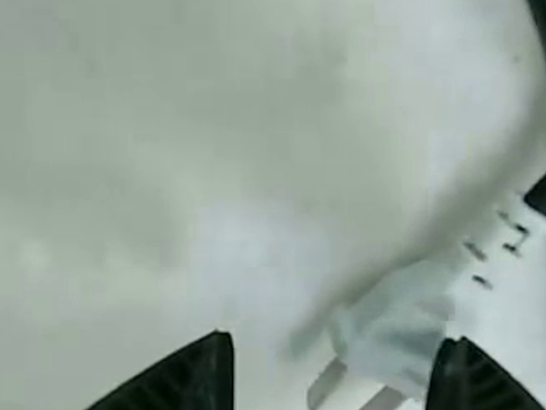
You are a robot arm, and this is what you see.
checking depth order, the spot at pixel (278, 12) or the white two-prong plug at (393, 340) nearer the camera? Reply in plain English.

The spot at pixel (278, 12).

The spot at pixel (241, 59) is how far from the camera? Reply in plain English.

Maybe 117 mm.

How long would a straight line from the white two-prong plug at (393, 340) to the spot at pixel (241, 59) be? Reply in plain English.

I get 56 mm.

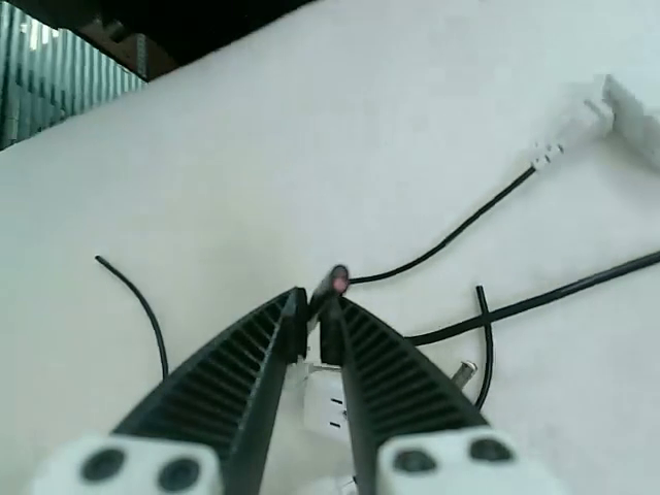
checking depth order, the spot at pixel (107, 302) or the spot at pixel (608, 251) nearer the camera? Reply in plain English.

The spot at pixel (608, 251).

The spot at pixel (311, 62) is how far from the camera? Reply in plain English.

Maybe 319 mm.

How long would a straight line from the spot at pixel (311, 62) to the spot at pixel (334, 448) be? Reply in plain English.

I get 245 mm.

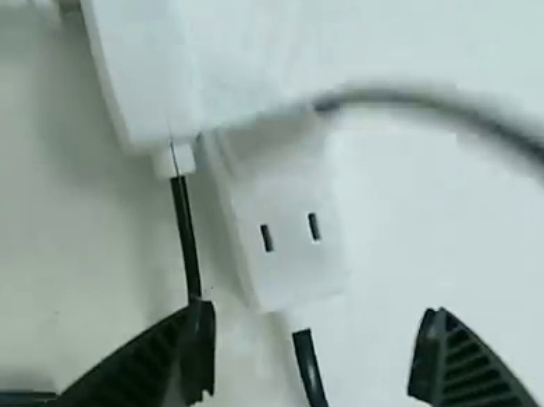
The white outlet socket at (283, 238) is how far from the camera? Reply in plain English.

Maybe 170 mm.

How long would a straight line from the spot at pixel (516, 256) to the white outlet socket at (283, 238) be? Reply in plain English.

I get 75 mm.

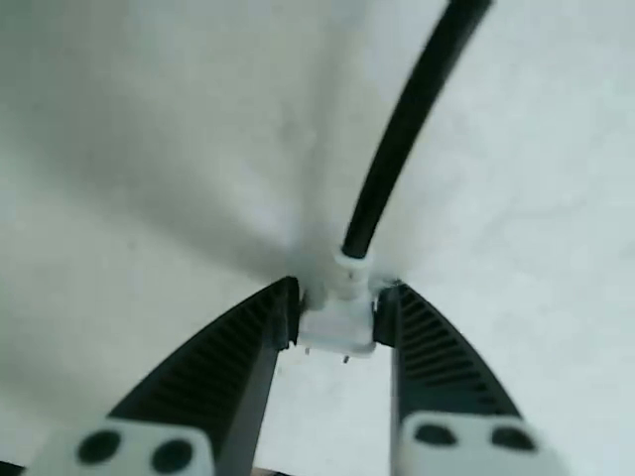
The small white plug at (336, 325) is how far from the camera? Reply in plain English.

Maybe 121 mm.

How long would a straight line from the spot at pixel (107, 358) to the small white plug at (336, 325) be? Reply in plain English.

I get 89 mm.

